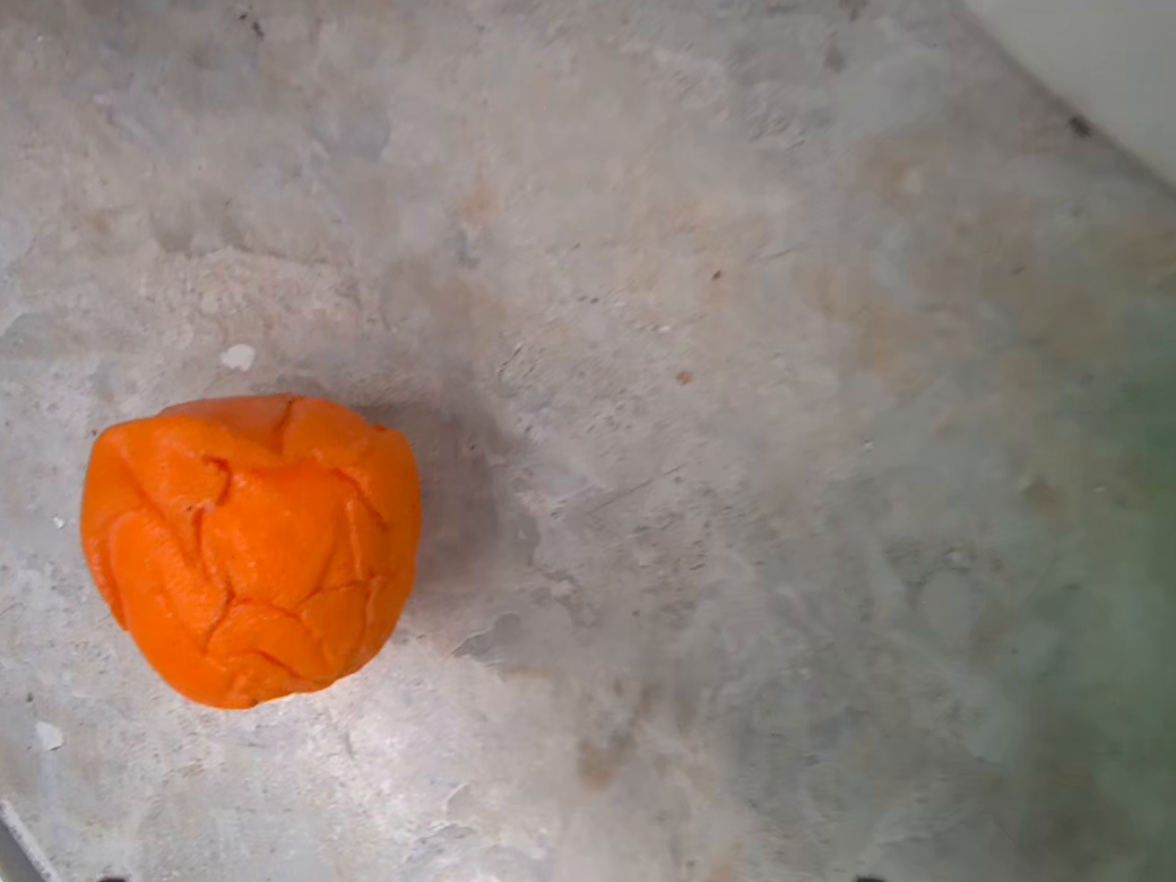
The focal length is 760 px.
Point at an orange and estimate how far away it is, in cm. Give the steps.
Location: (254, 548)
Edges: (90, 569), (419, 534)
Size in pixels = √((419 − 90)² + (569 − 534)²) = 331 px
Actual size ≈ 6.9 cm
Depth = focal length × actual size ÷ size in pixels = 760 × 6.9 ÷ 331 = 15.8 cm
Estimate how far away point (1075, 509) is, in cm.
18.6
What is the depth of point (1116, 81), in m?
0.154
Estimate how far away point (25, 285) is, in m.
0.219
